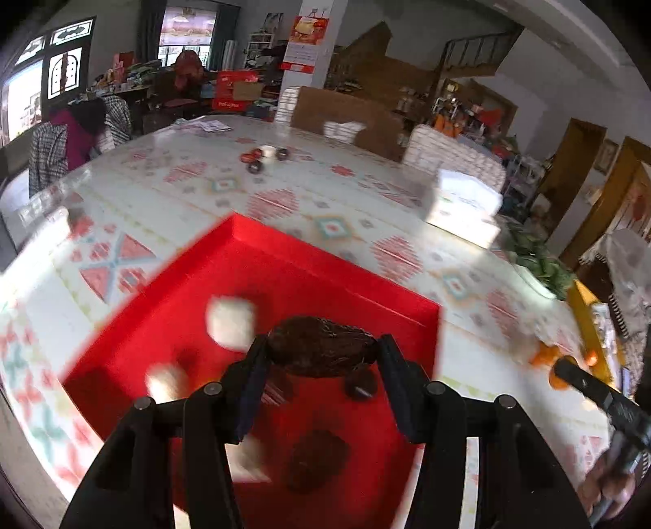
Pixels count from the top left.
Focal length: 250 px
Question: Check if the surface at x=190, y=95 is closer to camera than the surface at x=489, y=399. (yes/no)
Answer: no

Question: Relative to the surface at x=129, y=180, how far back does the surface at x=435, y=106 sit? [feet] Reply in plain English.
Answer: About 5.8 ft.

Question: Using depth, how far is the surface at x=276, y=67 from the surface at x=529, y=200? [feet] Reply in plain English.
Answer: About 12.6 ft apart.

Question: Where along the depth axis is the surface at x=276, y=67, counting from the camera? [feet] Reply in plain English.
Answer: It's roughly 6.3 ft from the lens.

